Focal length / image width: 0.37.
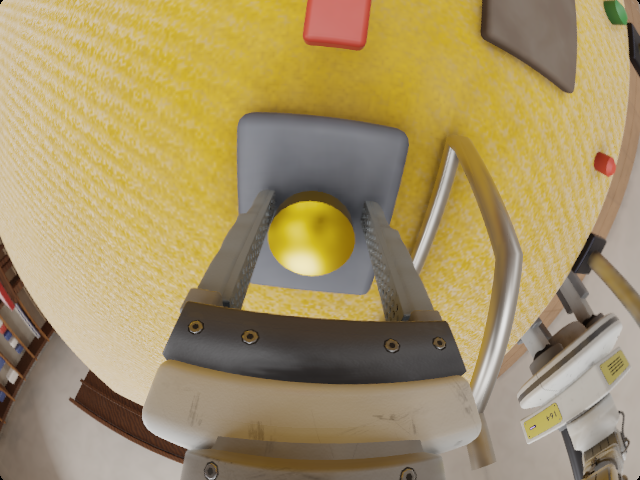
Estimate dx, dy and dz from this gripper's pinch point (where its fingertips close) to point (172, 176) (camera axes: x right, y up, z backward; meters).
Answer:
(-0.131, 0.033, -0.014)

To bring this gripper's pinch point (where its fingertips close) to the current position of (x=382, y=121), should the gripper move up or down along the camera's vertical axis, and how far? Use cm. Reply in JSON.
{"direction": "up", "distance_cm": 6.2}

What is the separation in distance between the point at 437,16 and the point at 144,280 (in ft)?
1.346

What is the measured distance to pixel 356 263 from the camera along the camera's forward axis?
19.4cm

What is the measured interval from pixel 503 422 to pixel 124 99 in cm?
378.4

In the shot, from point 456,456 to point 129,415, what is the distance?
3.766 m

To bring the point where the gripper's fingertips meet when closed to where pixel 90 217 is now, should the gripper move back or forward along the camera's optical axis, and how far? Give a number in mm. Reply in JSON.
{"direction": "forward", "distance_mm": 37}

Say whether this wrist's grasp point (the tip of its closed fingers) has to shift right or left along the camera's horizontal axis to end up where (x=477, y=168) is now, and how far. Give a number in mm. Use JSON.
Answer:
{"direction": "right", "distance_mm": 96}

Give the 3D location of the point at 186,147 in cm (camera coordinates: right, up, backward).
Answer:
(-11.1, 7.7, -16.7)

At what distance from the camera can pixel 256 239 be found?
0.115 meters

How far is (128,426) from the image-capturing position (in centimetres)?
116.8

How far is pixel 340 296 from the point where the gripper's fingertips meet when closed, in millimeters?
118

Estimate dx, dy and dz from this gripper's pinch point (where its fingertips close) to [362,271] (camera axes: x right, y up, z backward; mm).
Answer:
(36, -50, -32)

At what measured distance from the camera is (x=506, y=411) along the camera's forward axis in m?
1.763

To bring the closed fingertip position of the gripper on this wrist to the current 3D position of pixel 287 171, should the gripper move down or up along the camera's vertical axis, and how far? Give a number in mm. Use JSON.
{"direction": "up", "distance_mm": 22}

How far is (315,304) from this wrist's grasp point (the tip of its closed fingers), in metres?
0.129

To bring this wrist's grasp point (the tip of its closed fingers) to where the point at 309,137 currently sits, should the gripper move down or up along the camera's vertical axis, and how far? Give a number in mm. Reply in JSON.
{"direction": "up", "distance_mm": 41}

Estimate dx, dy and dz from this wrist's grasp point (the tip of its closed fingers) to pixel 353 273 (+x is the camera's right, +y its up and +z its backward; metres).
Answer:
(0.029, -0.052, -0.033)

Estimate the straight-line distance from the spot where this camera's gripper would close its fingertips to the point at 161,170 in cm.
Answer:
14.8

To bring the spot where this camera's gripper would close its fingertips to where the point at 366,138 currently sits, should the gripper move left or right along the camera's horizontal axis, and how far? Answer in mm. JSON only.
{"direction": "right", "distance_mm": 30}
